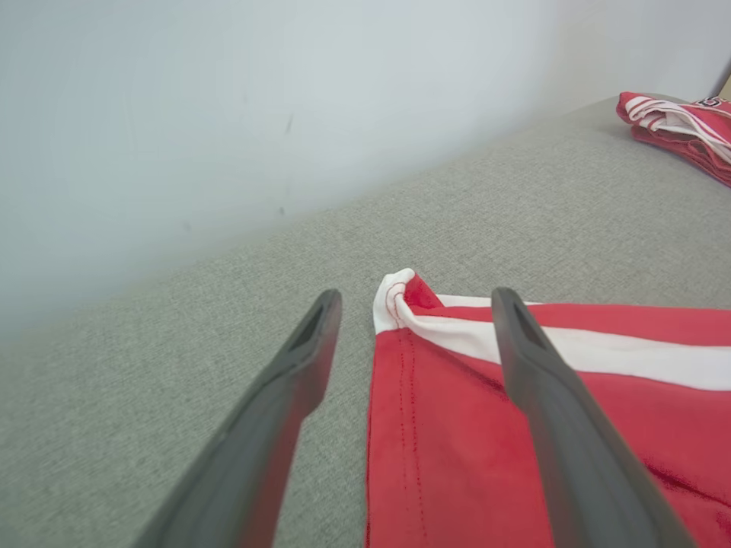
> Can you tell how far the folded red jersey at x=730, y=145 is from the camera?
About 11 inches from the camera.
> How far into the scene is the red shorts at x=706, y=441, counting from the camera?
Somewhere near 5 inches.
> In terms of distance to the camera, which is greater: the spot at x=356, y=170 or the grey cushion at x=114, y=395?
The spot at x=356, y=170 is further away.
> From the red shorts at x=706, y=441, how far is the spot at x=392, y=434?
Around 5 inches.
